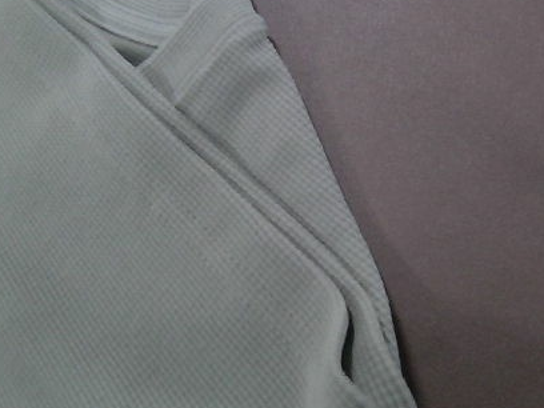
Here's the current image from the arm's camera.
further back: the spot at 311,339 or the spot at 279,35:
the spot at 279,35
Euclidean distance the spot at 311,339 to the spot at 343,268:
22 mm
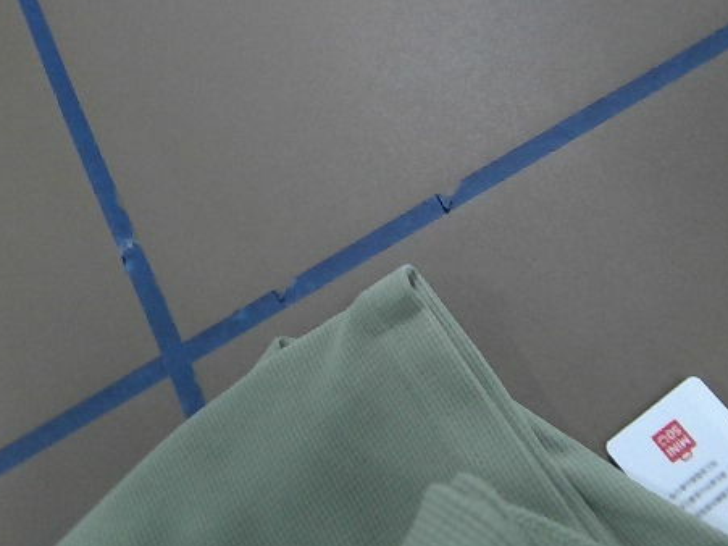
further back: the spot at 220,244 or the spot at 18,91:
the spot at 18,91
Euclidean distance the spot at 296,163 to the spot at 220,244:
48 mm
